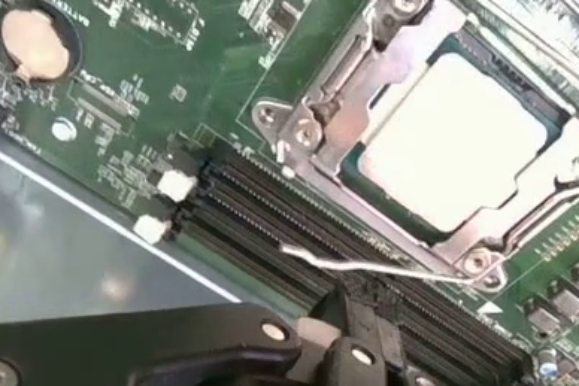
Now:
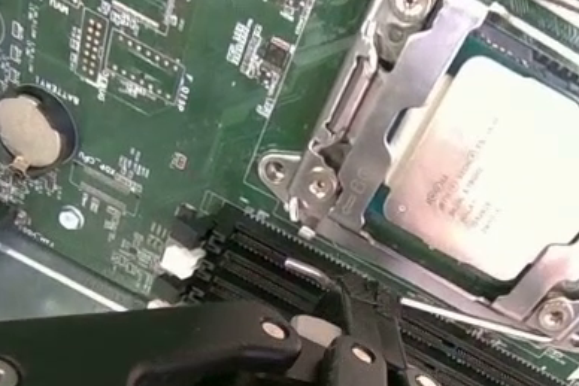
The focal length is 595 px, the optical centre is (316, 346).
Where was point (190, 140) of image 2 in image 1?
[192, 77]
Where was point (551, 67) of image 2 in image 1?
[503, 69]
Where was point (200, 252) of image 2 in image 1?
[194, 179]
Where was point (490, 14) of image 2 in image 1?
[467, 22]
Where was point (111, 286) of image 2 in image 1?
[94, 197]
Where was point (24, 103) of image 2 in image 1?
[37, 18]
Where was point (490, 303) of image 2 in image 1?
[429, 247]
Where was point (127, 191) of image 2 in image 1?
[124, 113]
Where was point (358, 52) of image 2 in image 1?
[358, 32]
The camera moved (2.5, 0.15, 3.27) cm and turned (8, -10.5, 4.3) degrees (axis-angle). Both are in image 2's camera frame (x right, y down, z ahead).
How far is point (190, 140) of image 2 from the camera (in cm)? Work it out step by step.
Same point in image 1: (192, 77)
Lens distortion: small
Corrected for the turn = (192, 77) rotated by (-8, 10.5, -4.3) degrees = (291, 182)
Shift in x = 291 - 190 = 101 px
Pixels from centre = 291 - 316 = -25 px
Depth = (focal length * move right - pixels from centre * move ahead) / shift = (595 * 2.5 - (-25) * 3.27) / 101 = (1487.5 - (-81.75)) / 101 = 1569.25 / 101 = 15.5 cm
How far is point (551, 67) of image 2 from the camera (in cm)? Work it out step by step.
Same point in image 1: (503, 69)
Lens distortion: small
Corrected for the turn = (503, 69) rotated by (-8, 10.5, -4.3) degrees = (597, 131)
Shift in y = 131 - 67 = 64 px
Pixels from centre = 131 - 346 = -215 px
Depth = (focal length * move down - pixels from centre * move ahead) / shift = (595 * 0.15 - (-215) * 3.27) / 64 = (89.25 - (-703.05)) / 64 = 792.3 / 64 = 12.4 cm
